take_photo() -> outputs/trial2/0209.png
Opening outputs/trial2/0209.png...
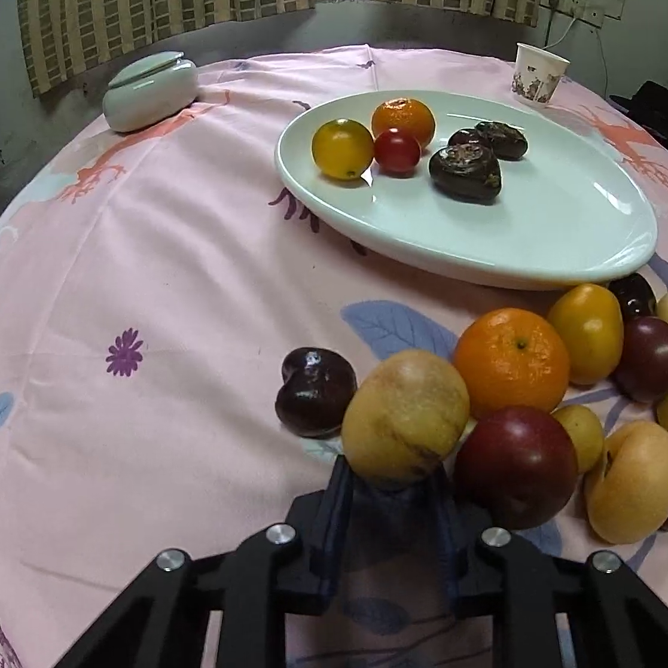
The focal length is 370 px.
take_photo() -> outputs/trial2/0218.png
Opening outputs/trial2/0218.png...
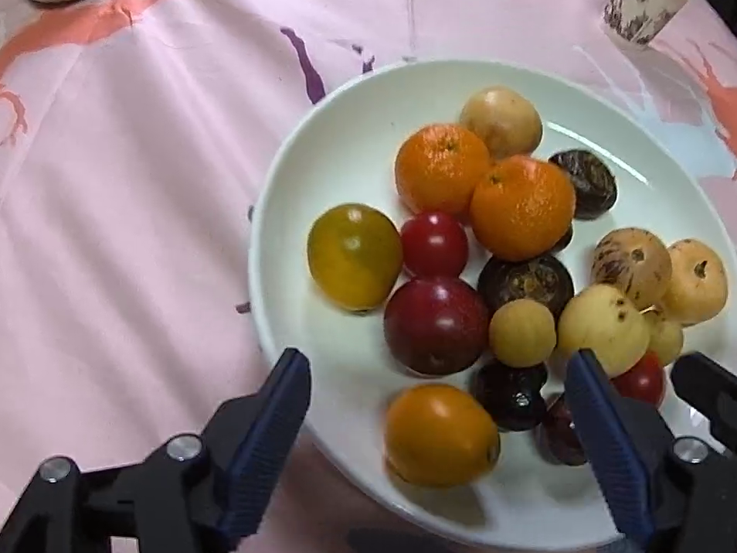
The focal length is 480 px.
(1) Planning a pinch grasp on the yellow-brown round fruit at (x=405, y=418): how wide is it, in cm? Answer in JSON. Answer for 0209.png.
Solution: {"estimate_cm": 3.2}
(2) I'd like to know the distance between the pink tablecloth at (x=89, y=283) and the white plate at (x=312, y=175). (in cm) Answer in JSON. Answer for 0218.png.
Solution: {"estimate_cm": 12.1}
